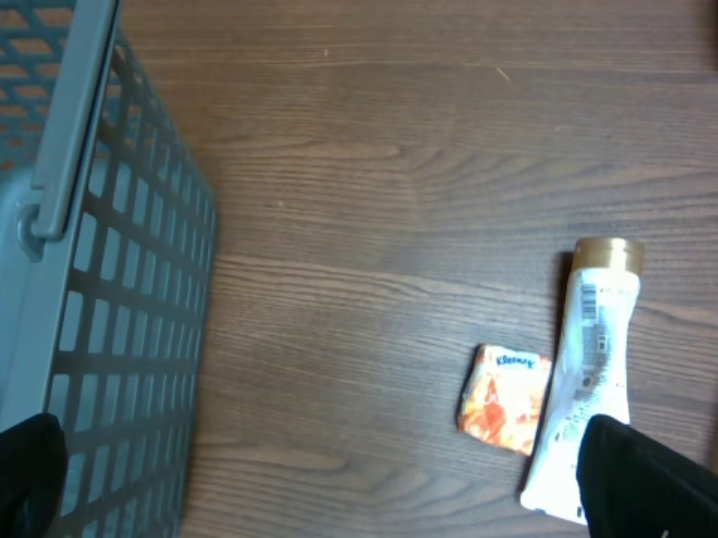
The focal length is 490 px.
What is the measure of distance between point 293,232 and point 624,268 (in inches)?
10.58

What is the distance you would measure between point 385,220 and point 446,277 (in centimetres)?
7.5

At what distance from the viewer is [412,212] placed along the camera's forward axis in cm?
44.7

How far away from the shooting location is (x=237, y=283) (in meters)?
0.44

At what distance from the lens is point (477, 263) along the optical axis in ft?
1.42

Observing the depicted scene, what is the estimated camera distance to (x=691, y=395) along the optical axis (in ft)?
1.32

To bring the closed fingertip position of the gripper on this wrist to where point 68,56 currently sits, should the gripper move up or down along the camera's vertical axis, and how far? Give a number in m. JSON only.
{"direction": "up", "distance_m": 0.118}

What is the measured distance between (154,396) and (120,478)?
2.29 inches

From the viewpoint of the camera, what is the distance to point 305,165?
1.518 ft

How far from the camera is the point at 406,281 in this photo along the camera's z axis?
17.06 inches

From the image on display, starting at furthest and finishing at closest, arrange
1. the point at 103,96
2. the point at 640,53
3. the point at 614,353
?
the point at 640,53 > the point at 614,353 > the point at 103,96

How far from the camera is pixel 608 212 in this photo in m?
0.44

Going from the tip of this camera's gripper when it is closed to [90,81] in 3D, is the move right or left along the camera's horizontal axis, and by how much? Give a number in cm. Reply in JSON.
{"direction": "left", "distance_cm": 9.3}

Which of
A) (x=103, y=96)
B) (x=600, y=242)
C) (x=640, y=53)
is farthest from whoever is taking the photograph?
(x=640, y=53)

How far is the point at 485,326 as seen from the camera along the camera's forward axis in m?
0.42

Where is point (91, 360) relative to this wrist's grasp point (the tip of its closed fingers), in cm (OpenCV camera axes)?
(-11.8, 1.0, 12.7)

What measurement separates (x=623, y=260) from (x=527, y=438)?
15.1 centimetres

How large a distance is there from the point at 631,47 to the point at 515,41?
103 millimetres

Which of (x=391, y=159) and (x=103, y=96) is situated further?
(x=391, y=159)

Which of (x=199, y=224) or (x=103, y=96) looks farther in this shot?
(x=199, y=224)

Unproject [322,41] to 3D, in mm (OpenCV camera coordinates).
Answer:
(-38, -232, 491)

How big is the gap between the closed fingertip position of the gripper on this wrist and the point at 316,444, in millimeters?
336

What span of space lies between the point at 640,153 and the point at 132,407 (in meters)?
0.46

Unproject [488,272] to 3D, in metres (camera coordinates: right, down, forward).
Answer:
(0.110, 0.003, 0.431)

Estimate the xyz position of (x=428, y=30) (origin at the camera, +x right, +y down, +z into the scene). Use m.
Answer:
(0.067, -0.236, 0.487)

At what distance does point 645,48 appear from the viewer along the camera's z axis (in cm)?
46.8

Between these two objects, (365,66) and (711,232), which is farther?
(365,66)
